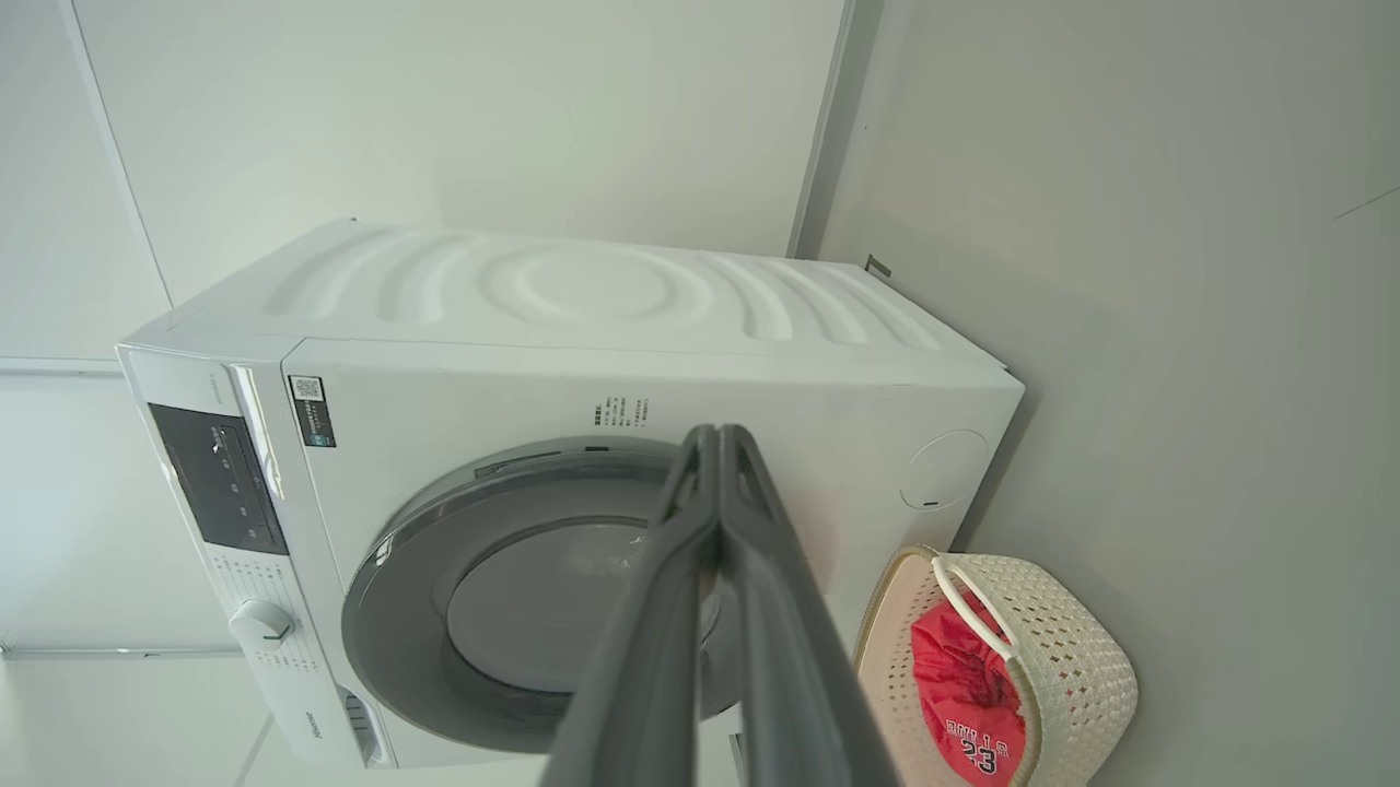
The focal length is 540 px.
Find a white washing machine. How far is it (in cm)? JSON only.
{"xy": [424, 395], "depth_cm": 43.8}
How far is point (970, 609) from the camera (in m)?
0.472
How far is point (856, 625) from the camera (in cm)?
63.5
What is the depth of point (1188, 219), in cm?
38.2
